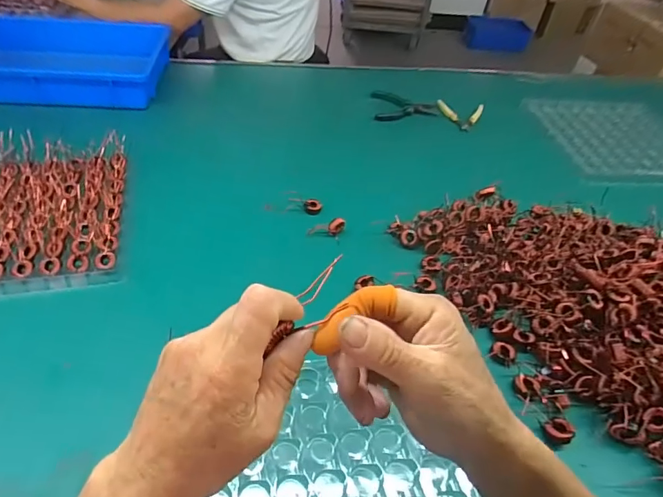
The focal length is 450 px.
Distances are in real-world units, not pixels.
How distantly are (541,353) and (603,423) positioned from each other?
84mm

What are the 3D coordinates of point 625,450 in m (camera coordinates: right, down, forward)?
(0.288, 0.201, 0.470)

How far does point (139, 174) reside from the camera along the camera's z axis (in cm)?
71.9

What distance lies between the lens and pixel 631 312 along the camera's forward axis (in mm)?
504

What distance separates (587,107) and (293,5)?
28.00 inches

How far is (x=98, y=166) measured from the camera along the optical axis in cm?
68.5

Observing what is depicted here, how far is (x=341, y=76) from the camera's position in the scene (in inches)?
41.35

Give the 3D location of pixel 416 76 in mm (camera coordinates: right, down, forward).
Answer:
(197, -410, 1102)

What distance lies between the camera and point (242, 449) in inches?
8.21

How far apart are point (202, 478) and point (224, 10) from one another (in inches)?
41.95

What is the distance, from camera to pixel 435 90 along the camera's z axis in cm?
105.0

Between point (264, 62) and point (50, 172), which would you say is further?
point (264, 62)

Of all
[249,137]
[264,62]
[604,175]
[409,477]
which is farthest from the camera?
[264,62]

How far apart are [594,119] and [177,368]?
3.516 feet

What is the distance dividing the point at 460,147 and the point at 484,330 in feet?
1.476

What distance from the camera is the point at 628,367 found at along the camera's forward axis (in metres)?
0.471

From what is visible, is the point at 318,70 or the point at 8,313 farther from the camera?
the point at 318,70

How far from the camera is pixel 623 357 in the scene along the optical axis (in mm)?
473

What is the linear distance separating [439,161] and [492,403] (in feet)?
2.175

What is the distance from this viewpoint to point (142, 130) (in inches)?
38.24

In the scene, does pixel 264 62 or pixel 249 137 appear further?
pixel 264 62

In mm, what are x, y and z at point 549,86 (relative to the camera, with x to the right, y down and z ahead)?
(503, -378, 1116)

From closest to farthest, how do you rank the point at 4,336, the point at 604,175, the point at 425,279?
the point at 4,336 < the point at 425,279 < the point at 604,175
